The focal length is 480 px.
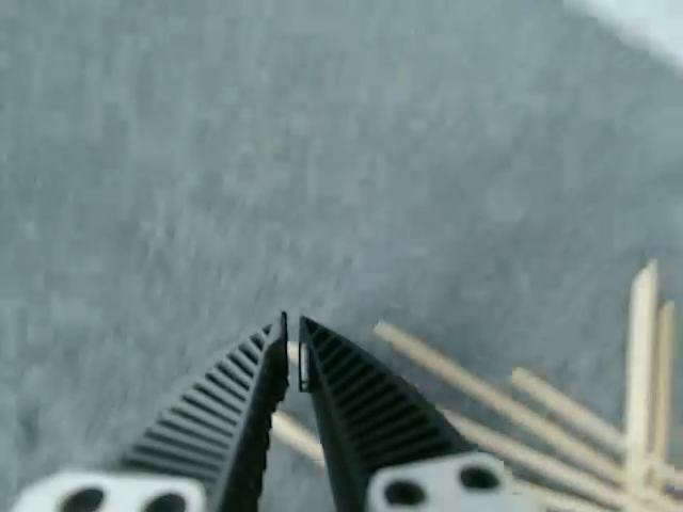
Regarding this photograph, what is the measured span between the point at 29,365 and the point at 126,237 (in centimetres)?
6.2

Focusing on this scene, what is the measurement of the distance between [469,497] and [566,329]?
0.620ft

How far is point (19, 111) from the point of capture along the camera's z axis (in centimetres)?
21.8

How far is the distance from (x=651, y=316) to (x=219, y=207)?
222mm

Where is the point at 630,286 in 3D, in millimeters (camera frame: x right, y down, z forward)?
(150, 15, 250)

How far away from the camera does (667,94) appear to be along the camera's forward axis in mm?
305

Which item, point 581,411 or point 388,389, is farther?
point 581,411

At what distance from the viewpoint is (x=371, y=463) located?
81 millimetres

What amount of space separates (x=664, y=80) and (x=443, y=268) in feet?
0.692

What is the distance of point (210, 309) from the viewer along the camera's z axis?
207mm

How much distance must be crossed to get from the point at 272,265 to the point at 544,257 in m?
0.138

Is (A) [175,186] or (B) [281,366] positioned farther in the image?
(A) [175,186]

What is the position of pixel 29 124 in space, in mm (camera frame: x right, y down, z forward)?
(-140, -60, 217)

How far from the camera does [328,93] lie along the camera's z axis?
0.833 feet

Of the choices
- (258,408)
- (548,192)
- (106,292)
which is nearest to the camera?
(258,408)

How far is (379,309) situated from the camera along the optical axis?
221mm

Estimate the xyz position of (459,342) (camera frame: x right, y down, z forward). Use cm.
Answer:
(5.5, 4.0, 22.4)

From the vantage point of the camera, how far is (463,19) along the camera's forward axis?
0.289 m

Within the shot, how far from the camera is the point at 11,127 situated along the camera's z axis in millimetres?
215

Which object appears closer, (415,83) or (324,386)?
(324,386)

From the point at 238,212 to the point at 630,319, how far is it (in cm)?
20.1

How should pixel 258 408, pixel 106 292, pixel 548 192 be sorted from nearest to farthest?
pixel 258 408, pixel 106 292, pixel 548 192

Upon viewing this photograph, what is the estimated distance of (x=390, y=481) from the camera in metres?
0.073
